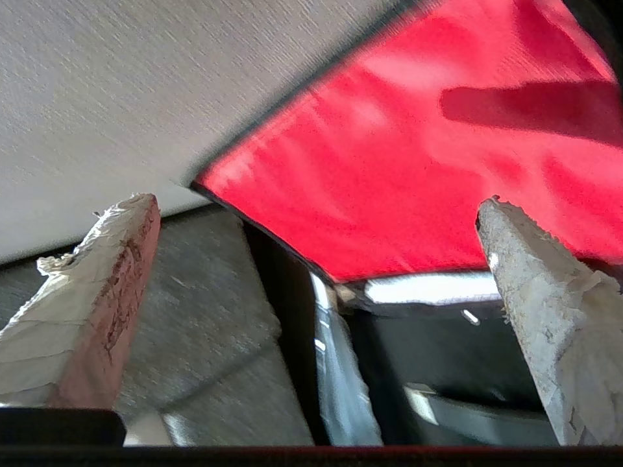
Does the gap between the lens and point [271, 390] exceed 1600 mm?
no
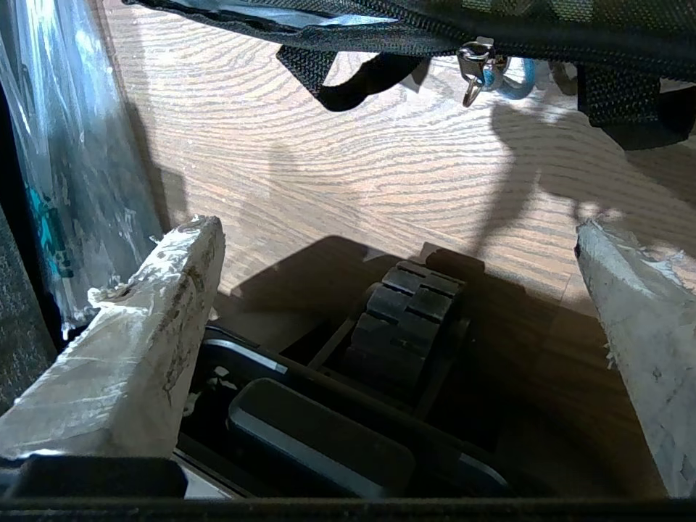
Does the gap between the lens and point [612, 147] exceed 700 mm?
no
